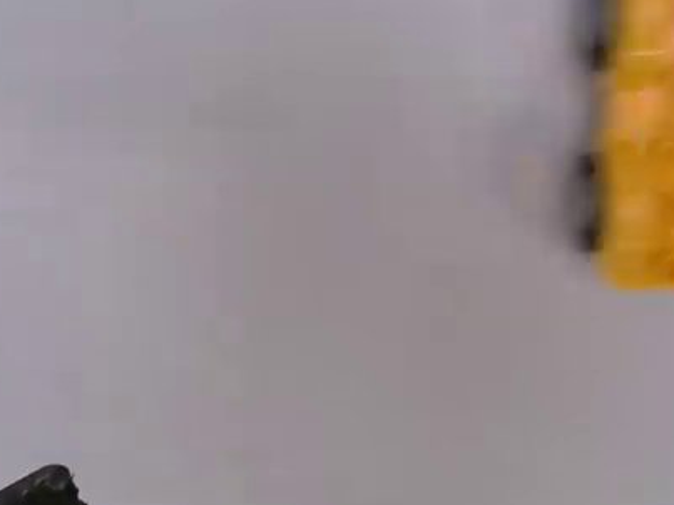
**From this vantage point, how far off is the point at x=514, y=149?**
17.8 centimeters

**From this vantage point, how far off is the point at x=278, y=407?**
22.1 centimeters

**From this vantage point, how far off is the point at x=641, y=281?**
16.1 centimeters

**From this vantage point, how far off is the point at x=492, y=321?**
19.8 centimeters

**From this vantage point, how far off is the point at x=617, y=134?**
14.8 centimeters

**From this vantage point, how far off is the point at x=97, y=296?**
21.5 centimeters

